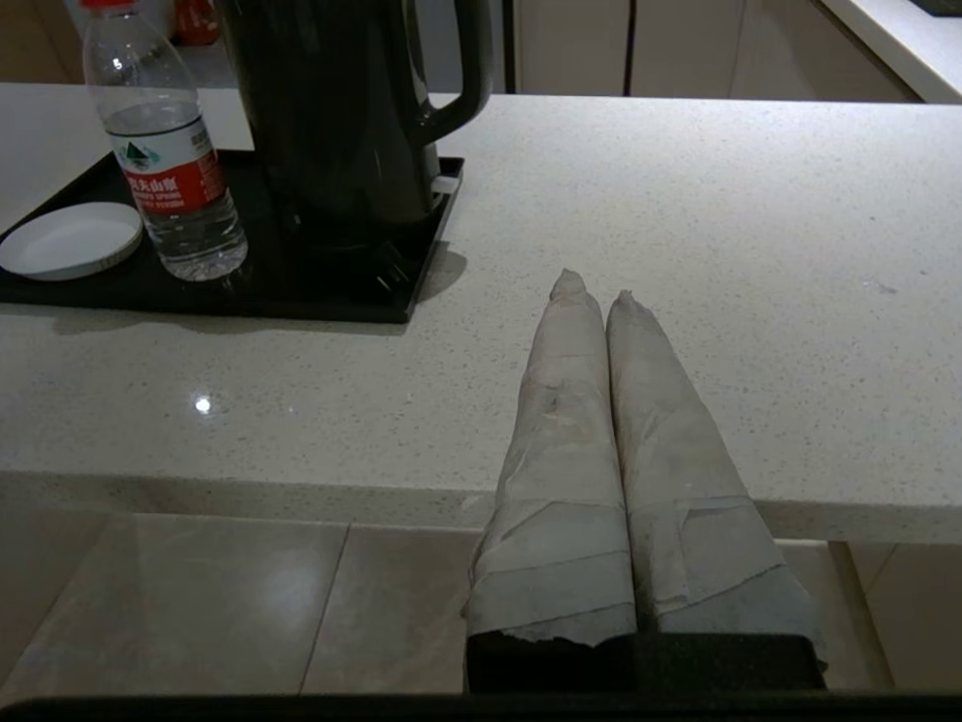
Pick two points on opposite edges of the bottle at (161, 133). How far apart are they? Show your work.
Real span ≈ 5.8 cm
Edges: (114, 152), (201, 119)
Span in the image = √((201 − 114)² + (152 − 119)²) = 93 px
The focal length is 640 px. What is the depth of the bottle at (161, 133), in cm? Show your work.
Distance from the camera = focal length × real span / span in the image = 640 × 5.8 / 93 = 39.9 cm
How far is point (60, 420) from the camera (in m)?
0.365
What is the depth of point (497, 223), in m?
0.542
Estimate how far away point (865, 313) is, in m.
0.464
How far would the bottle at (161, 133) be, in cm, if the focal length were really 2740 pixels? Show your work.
Distance from the camera = focal length × real span / span in the image = 2740 × 5.8 / 93 = 170.9 cm
